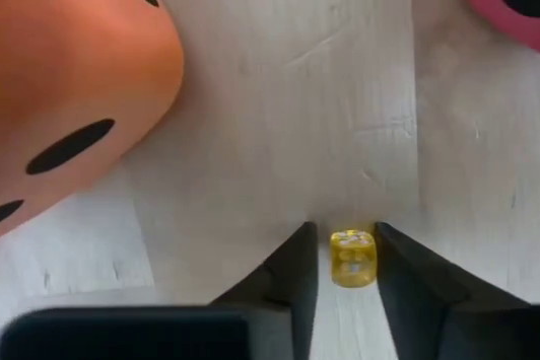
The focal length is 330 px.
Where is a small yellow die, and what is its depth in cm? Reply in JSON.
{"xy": [352, 242], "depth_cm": 9.3}
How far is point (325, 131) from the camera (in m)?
0.094
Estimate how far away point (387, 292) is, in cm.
9.1
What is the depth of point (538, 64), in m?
0.089
